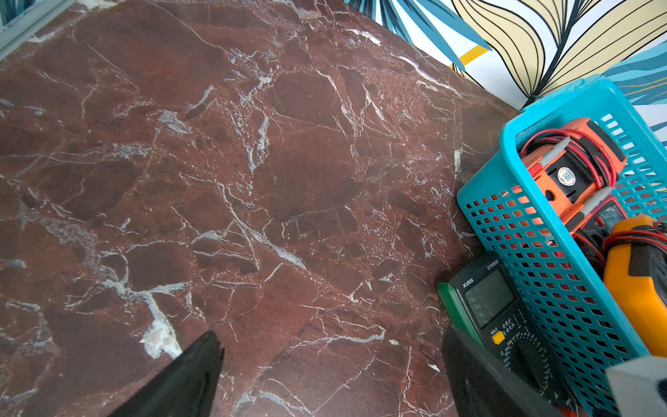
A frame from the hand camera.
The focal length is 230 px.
Guess how far the spot at pixel (x=545, y=324) is from the lens. Round it.
26 cm
How far is the spot at pixel (x=315, y=349) from where the picture was taken? Round it.
21 cm
how far away is the spot at pixel (x=426, y=346) from the camera in this shot
Round it.
24 cm
Which would the camera see as farther away: the spot at pixel (x=283, y=364) or the spot at pixel (x=365, y=300)?
the spot at pixel (x=365, y=300)
